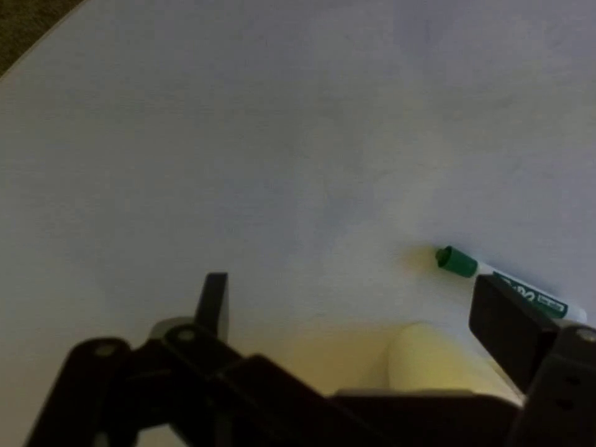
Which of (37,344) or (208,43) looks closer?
(208,43)

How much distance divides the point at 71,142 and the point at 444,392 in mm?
323

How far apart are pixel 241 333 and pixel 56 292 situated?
15.9 centimetres

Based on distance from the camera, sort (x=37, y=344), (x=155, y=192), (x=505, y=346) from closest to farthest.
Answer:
1. (x=505, y=346)
2. (x=155, y=192)
3. (x=37, y=344)

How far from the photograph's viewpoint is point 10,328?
375 millimetres

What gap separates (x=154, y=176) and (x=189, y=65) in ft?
0.28

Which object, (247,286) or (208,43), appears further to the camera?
(247,286)

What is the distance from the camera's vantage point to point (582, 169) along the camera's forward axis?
0.35m

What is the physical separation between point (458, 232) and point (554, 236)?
0.234ft

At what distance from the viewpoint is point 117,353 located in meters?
0.10

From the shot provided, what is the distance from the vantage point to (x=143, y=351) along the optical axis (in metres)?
0.11

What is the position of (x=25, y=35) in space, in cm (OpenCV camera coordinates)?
(-63.7, -44.2, 102.7)

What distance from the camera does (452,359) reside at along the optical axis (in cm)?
32.2

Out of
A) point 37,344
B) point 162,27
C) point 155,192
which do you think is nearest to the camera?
point 162,27

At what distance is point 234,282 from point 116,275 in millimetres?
98

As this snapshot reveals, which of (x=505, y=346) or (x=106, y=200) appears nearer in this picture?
(x=505, y=346)

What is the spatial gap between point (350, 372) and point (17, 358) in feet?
0.96

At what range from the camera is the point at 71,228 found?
353 millimetres

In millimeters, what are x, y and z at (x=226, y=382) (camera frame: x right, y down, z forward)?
(-14, 32, 89)

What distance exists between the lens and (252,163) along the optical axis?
342mm

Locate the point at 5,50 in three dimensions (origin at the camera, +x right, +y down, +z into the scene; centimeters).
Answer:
(-69.1, -41.0, 103.4)

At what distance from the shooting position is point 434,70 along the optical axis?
325 mm

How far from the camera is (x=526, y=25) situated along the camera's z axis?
0.32 meters
